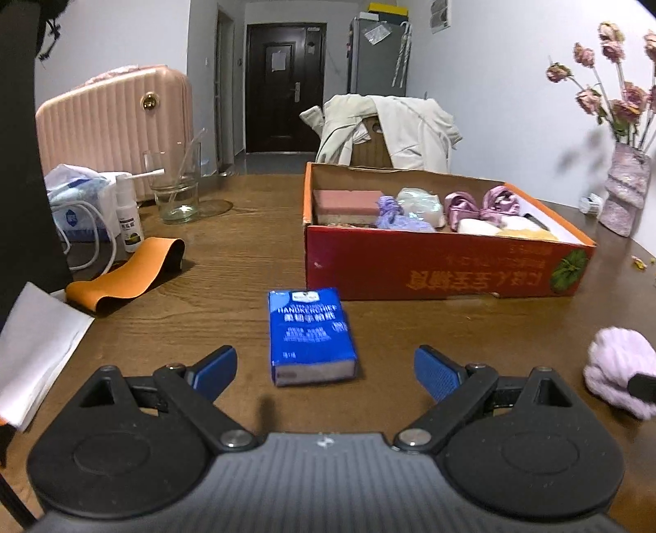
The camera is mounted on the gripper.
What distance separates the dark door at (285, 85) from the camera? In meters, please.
3.900

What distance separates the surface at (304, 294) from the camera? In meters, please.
0.227

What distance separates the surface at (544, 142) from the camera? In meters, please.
0.898

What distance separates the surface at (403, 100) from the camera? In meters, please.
1.010

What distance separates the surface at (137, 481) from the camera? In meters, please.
0.039

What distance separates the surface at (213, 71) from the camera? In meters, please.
2.642

